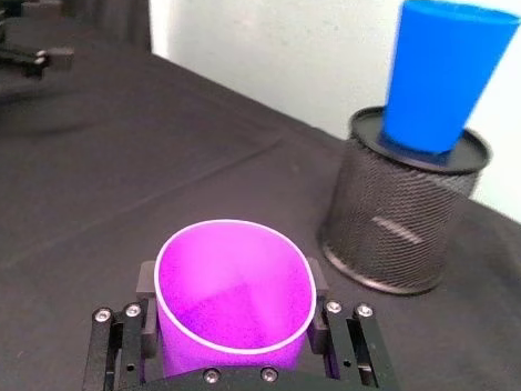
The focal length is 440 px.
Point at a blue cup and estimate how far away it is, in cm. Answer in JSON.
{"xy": [450, 46], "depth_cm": 22.7}
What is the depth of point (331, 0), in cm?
75.6
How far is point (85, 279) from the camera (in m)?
0.273
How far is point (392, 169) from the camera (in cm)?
25.1
